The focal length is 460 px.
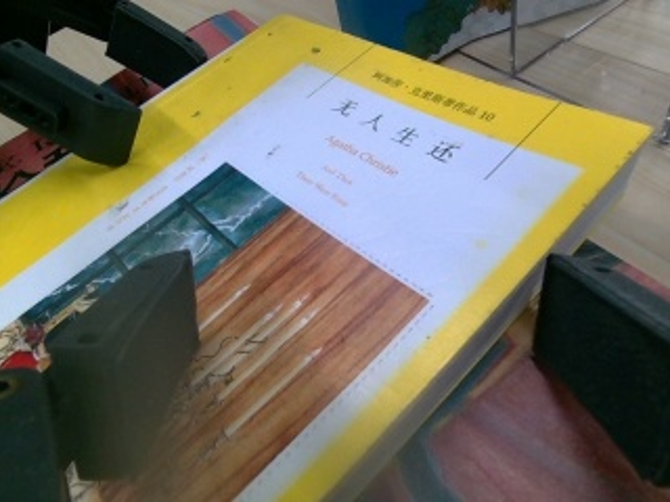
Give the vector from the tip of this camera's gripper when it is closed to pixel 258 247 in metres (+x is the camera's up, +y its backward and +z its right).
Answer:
(0.007, -0.001, -0.026)

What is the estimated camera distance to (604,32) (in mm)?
248

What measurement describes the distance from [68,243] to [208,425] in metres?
0.080

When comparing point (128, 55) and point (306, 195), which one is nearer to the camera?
point (306, 195)

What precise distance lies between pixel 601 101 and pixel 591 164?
13.9cm

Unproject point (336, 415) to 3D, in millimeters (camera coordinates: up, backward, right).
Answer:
(-31, -86, 0)

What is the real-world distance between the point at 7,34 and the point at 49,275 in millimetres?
113

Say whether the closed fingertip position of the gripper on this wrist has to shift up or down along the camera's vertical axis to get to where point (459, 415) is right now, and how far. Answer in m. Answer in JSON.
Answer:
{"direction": "down", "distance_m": 0.028}

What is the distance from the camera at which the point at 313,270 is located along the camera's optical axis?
0.106 metres

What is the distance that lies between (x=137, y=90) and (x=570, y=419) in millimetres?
201

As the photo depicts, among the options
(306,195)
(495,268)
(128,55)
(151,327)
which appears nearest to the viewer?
(151,327)

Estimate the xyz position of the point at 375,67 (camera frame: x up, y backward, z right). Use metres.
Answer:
(0.059, -0.145, 0.013)

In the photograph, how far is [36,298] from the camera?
0.120 meters

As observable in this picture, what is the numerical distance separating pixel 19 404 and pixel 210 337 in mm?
44

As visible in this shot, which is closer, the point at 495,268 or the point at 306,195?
the point at 495,268

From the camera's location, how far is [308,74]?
152mm

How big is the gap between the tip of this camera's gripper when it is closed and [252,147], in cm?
5.4

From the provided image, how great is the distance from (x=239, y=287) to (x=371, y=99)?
2.77 inches

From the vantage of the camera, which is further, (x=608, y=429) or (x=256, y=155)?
(x=256, y=155)

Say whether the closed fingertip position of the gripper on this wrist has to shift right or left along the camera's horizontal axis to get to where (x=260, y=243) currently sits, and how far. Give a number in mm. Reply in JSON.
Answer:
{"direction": "left", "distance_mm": 25}

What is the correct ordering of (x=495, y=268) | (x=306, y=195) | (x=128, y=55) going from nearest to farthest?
(x=495, y=268) → (x=306, y=195) → (x=128, y=55)

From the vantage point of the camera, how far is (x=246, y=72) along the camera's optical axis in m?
0.162

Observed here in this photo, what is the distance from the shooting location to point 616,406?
7.0 centimetres

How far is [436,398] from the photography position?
0.094 meters

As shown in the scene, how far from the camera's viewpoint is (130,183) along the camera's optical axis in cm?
14.0

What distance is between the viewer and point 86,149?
13.6cm

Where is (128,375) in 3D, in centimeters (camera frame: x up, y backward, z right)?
(-1.7, -6.2, -2.8)
